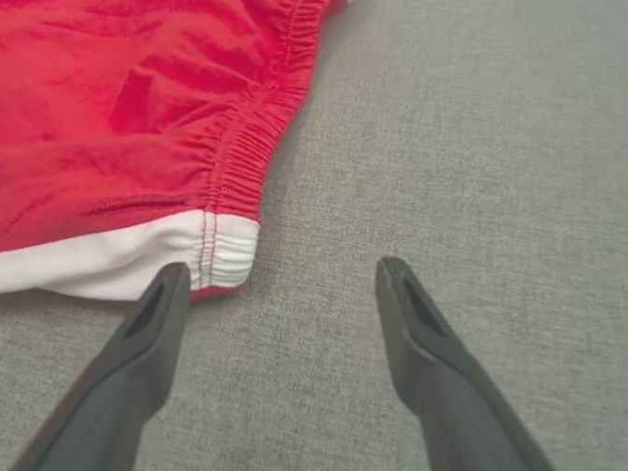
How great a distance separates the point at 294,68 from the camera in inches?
7.80

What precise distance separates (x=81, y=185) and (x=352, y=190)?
0.093m

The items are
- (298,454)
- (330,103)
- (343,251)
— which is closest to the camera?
(298,454)

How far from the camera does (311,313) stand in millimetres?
149

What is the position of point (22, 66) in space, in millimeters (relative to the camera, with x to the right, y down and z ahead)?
(-137, -80, 205)

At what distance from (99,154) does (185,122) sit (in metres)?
0.031

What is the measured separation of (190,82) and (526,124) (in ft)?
0.443

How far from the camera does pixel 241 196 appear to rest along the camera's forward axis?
0.452 ft

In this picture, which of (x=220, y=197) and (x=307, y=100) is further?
(x=307, y=100)

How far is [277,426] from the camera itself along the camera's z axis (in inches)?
5.24

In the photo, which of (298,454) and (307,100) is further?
(307,100)

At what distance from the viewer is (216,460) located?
129mm

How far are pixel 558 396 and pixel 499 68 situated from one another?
143mm

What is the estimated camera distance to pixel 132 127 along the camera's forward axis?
178 mm

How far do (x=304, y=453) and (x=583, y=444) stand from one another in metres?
0.076

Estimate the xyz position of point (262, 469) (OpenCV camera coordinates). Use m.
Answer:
(-0.015, 0.066, 0.128)

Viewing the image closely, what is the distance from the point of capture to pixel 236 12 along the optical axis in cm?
20.0

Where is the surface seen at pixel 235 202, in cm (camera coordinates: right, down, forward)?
(-2.4, -1.0, 13.6)

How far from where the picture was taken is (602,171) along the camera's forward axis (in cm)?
18.0

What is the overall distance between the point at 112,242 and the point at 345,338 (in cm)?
7.7

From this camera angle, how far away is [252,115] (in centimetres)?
15.9

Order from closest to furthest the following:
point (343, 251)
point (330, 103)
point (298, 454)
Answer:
point (298, 454), point (343, 251), point (330, 103)
